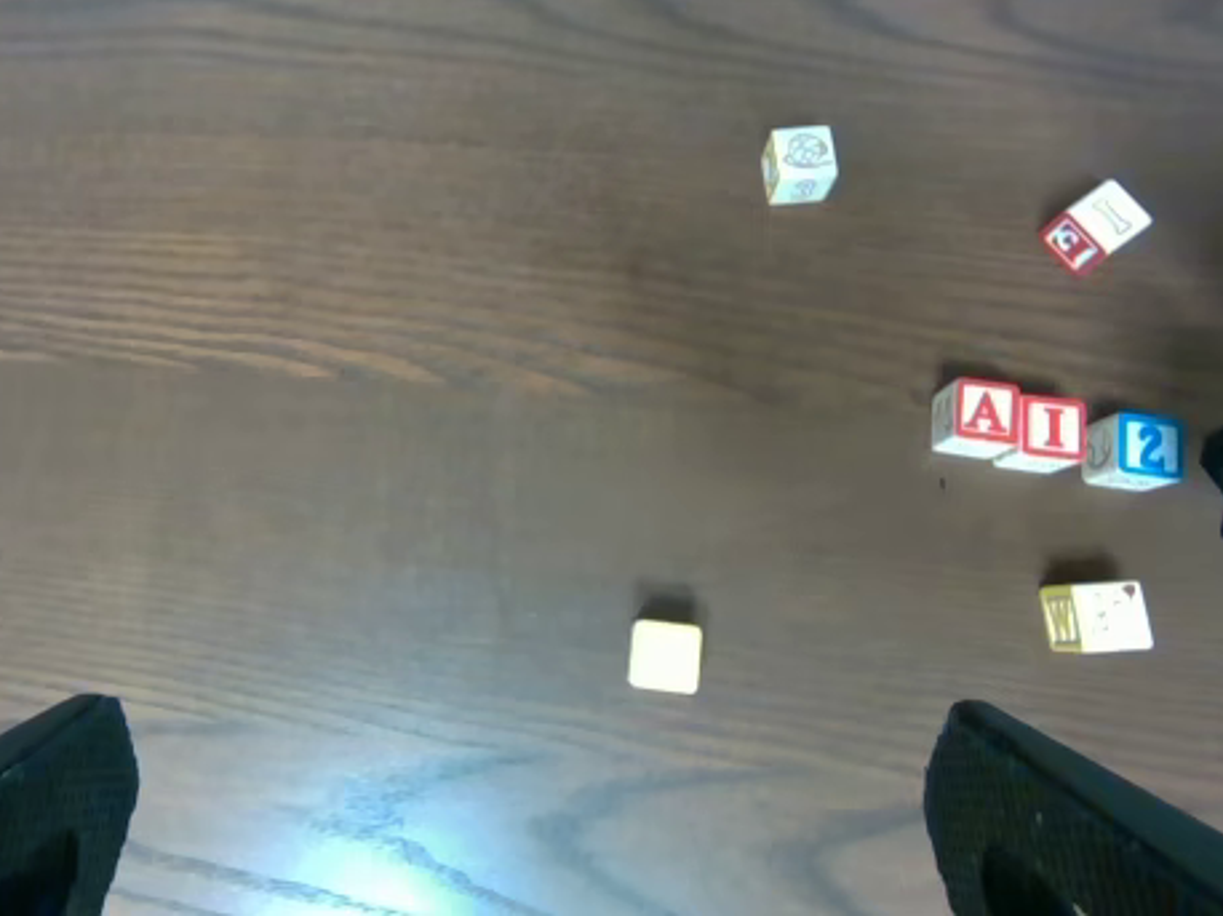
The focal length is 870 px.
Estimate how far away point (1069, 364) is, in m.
0.442
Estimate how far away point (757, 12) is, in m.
0.501
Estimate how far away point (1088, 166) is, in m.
0.466
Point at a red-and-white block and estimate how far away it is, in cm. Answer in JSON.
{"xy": [1053, 417], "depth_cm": 40.3}
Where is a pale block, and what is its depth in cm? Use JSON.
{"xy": [1093, 612], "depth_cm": 38.5}
